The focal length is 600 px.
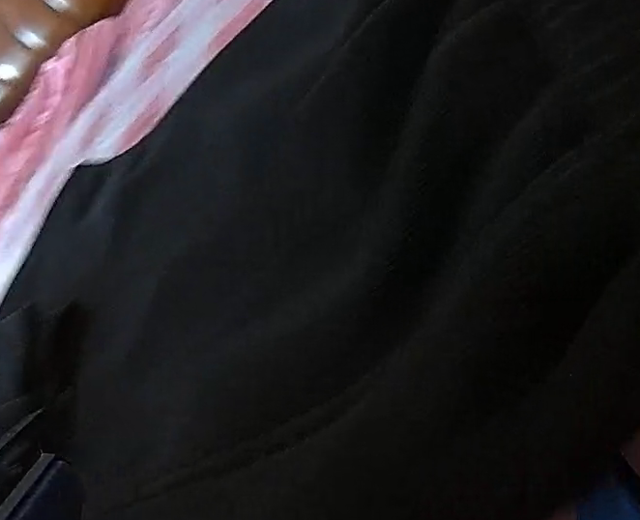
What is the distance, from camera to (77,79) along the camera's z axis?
4.234ft

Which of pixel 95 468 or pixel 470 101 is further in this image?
pixel 95 468

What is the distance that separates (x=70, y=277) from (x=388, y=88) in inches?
9.92

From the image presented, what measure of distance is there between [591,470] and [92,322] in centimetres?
25.3

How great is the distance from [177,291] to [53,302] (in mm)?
165

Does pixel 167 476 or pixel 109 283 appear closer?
pixel 167 476

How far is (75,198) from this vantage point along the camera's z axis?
37.6cm

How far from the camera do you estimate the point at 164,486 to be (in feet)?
0.575

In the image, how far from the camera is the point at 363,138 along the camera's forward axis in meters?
0.167

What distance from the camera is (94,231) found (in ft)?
1.088

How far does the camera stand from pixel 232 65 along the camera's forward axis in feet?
0.875

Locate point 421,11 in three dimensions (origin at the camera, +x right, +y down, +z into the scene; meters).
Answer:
(0.028, -0.071, 0.157)

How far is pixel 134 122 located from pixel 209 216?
26.1 centimetres

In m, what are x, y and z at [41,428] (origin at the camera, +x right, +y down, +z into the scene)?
(-0.137, 0.081, 0.261)

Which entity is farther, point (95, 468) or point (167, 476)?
point (95, 468)

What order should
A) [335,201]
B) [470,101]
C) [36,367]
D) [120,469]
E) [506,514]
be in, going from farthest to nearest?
[36,367]
[120,469]
[335,201]
[470,101]
[506,514]

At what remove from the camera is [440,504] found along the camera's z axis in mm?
113

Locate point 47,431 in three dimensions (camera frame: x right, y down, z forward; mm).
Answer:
(-134, 83, 262)

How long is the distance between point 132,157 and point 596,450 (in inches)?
11.75

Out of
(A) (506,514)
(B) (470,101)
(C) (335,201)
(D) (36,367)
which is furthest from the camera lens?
(D) (36,367)

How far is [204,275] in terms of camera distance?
0.212 metres

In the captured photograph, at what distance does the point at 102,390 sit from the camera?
9.70 inches
